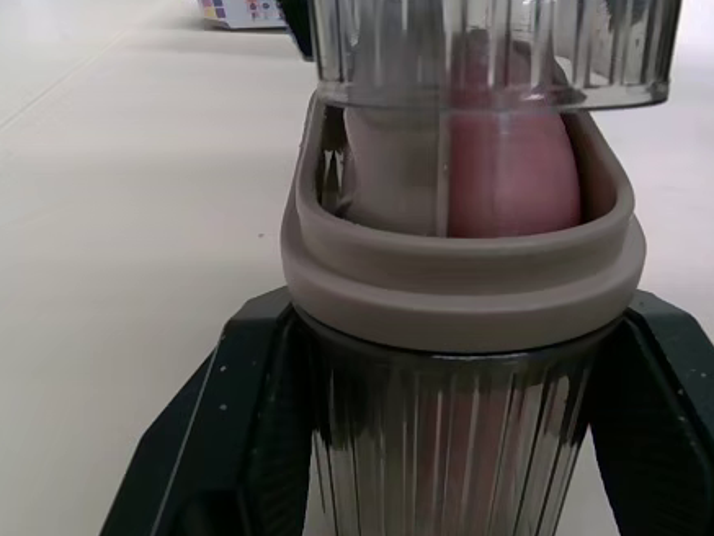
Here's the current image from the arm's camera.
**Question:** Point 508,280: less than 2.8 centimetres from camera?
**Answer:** No.

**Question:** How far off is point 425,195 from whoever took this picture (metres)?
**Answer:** Estimated at 0.069 metres.

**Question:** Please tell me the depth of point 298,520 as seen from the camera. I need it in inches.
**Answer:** About 3.2 inches.

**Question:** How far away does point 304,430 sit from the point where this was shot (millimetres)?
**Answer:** I'd say 86 millimetres.

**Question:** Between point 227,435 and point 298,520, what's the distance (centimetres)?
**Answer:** Just about 2.5 centimetres.

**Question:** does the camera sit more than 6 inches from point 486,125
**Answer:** No.

